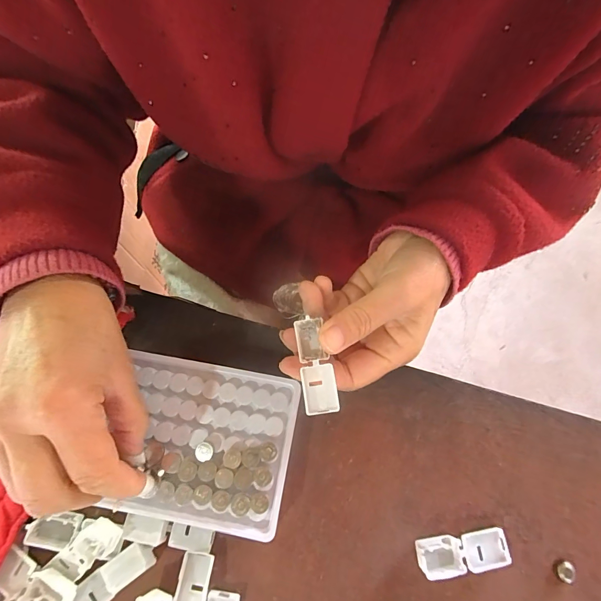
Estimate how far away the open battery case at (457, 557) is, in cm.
21.9
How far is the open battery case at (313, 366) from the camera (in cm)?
21.0
